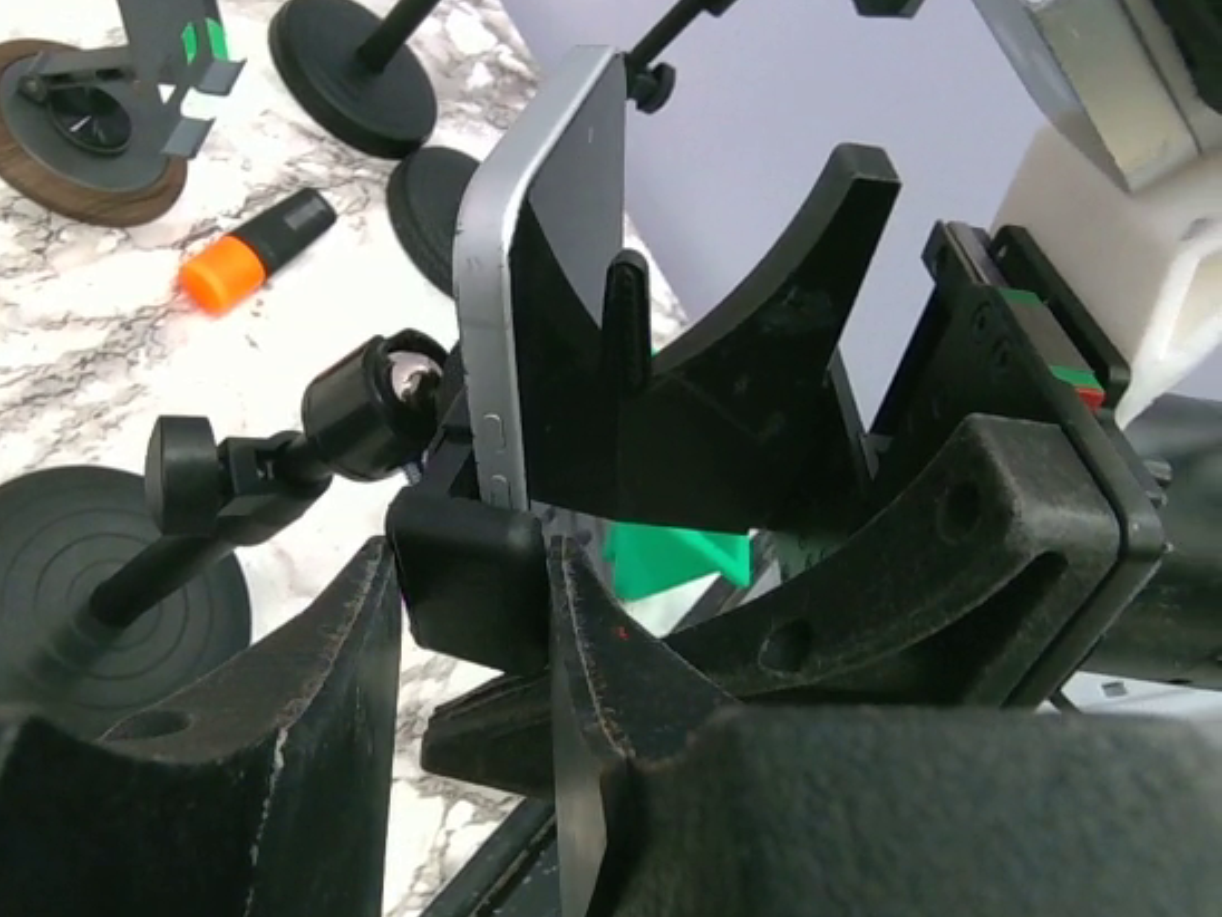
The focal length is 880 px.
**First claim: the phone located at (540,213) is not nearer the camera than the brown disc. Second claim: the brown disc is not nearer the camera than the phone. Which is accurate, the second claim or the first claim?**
The second claim

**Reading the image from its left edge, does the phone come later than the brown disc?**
Yes

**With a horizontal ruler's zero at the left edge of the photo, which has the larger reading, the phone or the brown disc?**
The phone

